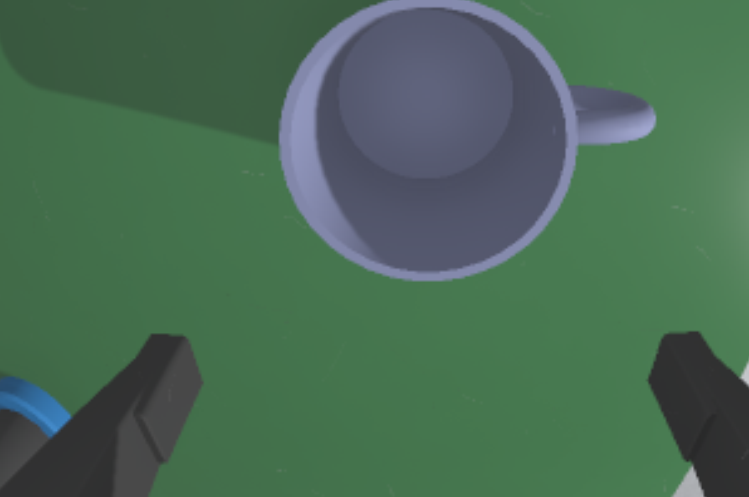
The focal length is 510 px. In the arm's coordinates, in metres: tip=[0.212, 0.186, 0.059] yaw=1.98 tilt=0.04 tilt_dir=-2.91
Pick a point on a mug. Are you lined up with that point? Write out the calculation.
Mug: at (438, 136)
Going straight down, the gripper lands at: (422, 169)
Gap right in the image ~ 0.006 m
Gap up in the image ~ 0.015 m
Image right, in the arm's axes = (cos(yaw), sin(yaw)) = (cos(1.98), sin(1.98)) = (-0.398, 0.917)
Image up, in the arm's axes = (-sin(yaw), cos(yaw)) = (-0.917, -0.398)
Move = gap right * image right + gap up * image up = 0.006 * (-0.398, 0.917) + 0.015 * (-0.917, -0.398) = (-0.016, 0.000) m
Goal = tip + move = (0.212, 0.186) + (-0.016, 0.000) = (0.196, 0.186) m
Distance to move = sqrt((-0.016)**2 + 0.000**2) = 0.016 m
Lined up (within 0.02 m)? 0.016 < 0.02, so yes
